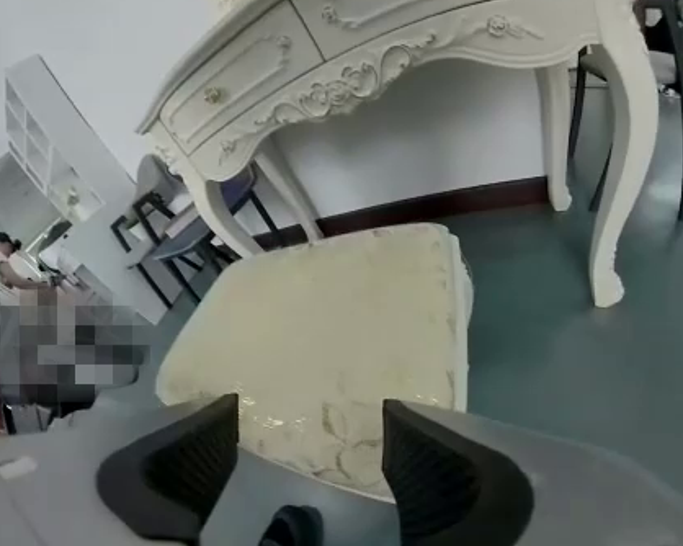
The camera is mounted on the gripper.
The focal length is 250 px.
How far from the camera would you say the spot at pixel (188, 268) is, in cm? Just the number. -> 146.6
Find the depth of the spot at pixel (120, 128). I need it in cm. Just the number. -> 91.7
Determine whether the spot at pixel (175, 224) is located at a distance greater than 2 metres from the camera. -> No.
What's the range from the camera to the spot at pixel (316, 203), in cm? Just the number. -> 103.6
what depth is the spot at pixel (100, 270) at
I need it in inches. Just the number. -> 39.7
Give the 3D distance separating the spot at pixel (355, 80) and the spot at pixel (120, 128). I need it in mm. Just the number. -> 1425
